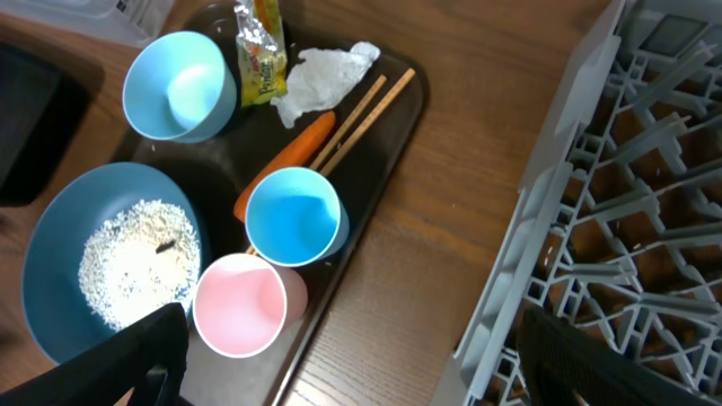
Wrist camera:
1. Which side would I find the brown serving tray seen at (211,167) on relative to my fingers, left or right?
left
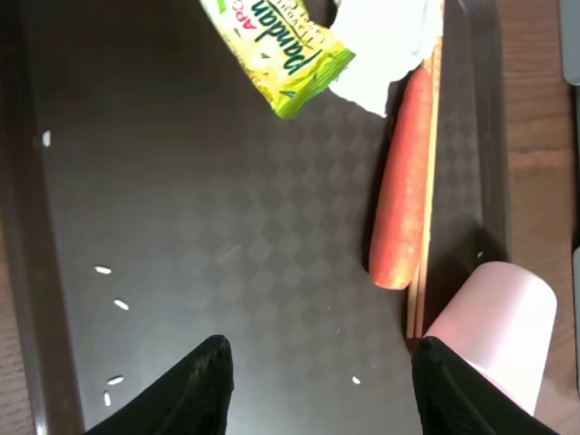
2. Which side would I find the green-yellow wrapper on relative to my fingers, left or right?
left
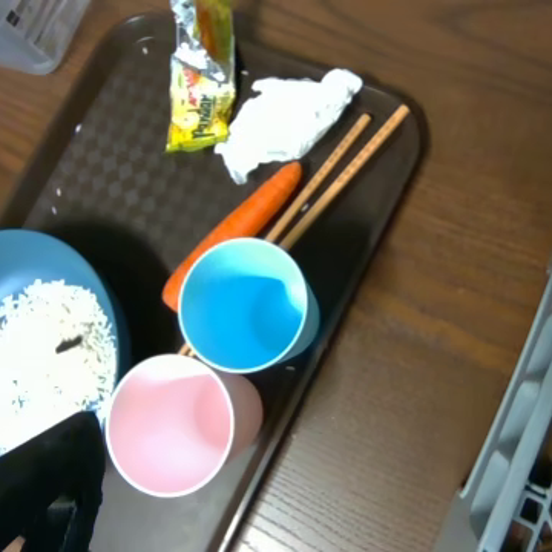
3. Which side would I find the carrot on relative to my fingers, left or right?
left
